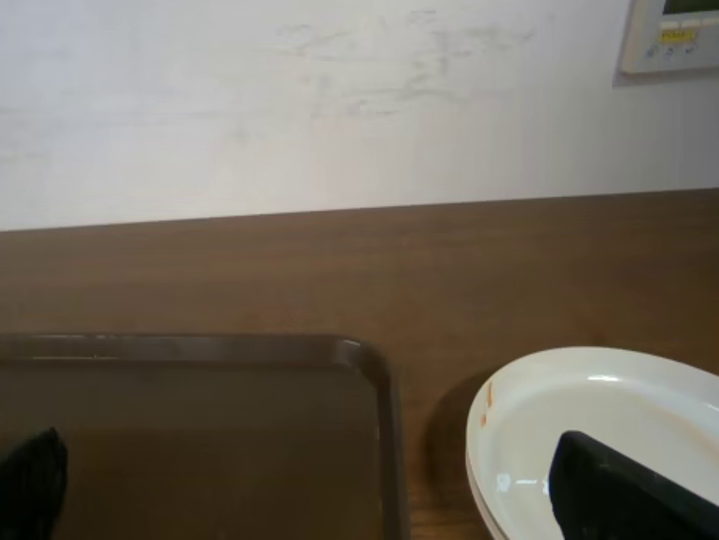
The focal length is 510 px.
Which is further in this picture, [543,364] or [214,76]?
[214,76]

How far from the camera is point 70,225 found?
2.003 feet

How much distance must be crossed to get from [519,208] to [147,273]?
434 millimetres

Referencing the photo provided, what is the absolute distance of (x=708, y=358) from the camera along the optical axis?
39.0 centimetres

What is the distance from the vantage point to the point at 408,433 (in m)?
0.324

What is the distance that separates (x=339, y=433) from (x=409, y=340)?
11.0 centimetres

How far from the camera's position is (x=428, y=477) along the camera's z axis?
29.6cm

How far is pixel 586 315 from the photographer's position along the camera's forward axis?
0.437 meters

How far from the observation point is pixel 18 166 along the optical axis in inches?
22.40

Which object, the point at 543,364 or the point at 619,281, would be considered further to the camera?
the point at 619,281

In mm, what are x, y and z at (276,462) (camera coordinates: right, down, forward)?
(-50, 115, 302)

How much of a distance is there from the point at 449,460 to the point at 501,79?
0.441m

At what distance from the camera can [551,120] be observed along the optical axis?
0.615 m

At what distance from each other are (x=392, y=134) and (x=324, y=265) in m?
0.190

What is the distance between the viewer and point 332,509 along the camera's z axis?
27.6cm

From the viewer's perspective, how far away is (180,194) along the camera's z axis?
23.92 inches

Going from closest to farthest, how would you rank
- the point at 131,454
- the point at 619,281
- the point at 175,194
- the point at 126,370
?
the point at 131,454, the point at 126,370, the point at 619,281, the point at 175,194

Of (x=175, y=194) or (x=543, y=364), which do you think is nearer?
(x=543, y=364)

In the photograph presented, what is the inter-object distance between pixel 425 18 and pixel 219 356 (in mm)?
412

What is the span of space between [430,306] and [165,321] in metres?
0.230

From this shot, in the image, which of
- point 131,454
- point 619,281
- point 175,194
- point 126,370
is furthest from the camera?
point 175,194

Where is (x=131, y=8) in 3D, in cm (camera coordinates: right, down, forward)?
(-23.9, -27.5, 50.9)

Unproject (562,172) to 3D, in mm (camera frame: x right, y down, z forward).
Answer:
(244, -118, 646)
